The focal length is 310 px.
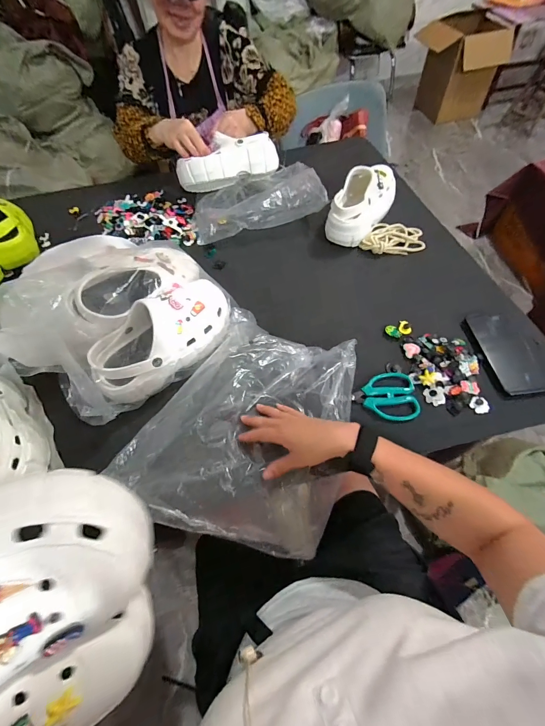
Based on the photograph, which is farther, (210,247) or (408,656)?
(210,247)

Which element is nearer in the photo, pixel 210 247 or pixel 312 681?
pixel 312 681

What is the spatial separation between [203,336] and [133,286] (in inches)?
5.27

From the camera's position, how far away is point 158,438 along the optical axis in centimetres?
47.0

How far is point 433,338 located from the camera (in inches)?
21.84

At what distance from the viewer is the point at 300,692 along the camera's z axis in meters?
0.234

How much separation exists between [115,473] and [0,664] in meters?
0.239

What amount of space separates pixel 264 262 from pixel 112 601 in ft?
2.152

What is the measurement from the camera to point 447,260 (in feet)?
2.364

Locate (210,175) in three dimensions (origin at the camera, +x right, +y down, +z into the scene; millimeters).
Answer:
(-153, -466, 758)

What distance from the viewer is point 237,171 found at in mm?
765

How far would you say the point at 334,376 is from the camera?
520 mm

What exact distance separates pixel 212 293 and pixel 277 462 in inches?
12.52

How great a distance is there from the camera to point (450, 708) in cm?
19.8

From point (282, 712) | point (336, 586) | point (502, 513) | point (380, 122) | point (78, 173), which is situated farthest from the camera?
point (78, 173)

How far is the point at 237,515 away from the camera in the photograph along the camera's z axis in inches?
17.75

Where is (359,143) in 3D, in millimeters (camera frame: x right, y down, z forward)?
(263, -665, 926)

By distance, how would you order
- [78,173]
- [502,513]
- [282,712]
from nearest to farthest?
1. [282,712]
2. [502,513]
3. [78,173]

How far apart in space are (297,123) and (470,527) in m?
1.688

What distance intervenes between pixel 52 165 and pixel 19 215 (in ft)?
5.462

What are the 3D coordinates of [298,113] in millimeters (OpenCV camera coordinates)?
(117, -1124, 1375)

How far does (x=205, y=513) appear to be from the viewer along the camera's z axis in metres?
0.441

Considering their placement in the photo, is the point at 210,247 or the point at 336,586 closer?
the point at 336,586
